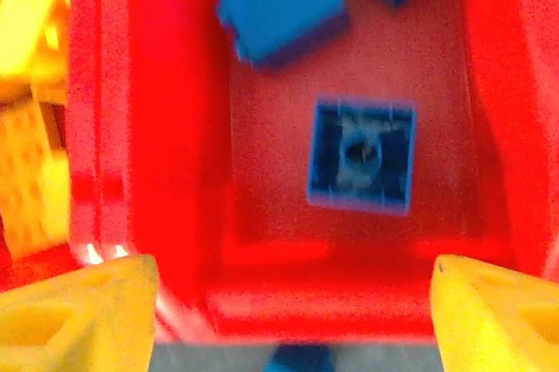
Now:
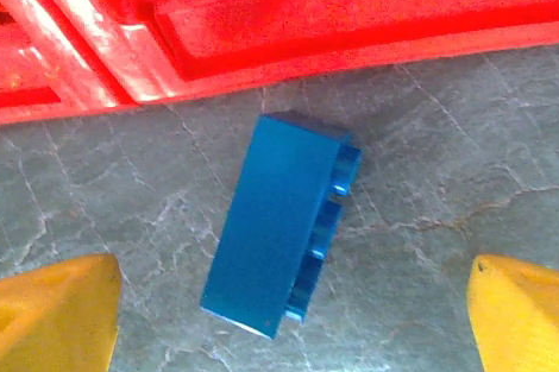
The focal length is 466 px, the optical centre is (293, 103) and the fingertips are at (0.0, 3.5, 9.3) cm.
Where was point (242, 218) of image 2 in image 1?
out of view
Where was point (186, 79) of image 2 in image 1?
[220, 336]
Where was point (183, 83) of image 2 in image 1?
[219, 339]
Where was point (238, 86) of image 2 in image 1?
[256, 342]
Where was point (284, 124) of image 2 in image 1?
[284, 371]
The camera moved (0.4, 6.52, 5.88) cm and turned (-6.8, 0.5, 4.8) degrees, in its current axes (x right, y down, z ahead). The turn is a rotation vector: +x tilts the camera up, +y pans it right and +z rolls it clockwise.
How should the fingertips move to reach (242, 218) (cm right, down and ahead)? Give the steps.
In image 1: out of view, so can't triangulate
Depth ≈ 10.5 cm
Right of the camera = (x - centre x) * depth / focal length = (242 - 293) * 10.5 / 466 = -1.1 cm
Down from the camera = (y - centre y) * depth / focal length = (218 - 103) * 10.5 / 466 = 2.6 cm
Offset = (right, down, depth) - fingertips = (-1.1, 2.6, 10.5) - (0.0, 3.5, 9.3) = (-1.1, -0.9, 1.2) cm
If I closed now, would that point be between the fingertips? maybe
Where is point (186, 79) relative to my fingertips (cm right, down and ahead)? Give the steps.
In image 1: (220, 336)
Lens distortion: small
Without the rotation = (220, 336) rotated by (6.8, -0.5, -4.8) degrees = (236, 276)
Disparity in y = 276 - 79 = 197 px
Pixels from centre = 276 - 103 = 173 px
Depth = (focal length * move down - pixels from centre * move ahead) / disparity = (466 * 6.52 - 173 * 5.88) / 197 = (3038.32 - 1017.24) / 197 = 2021.08 / 197 = 10.3 cm
Right of the camera = (x - centre x) * depth / focal length = (186 - 293) * 10.3 / 466 = -2.4 cm
Down from the camera = (y - centre y) * depth / focal length = (79 - 103) * 10.3 / 466 = -0.5 cm
Offset = (right, down, depth) - fingertips = (-2.4, -0.5, 10.3) - (0.0, 3.5, 9.3) = (-2.4, -4.0, 1.0) cm
If I closed now, would that point be between the fingertips? no
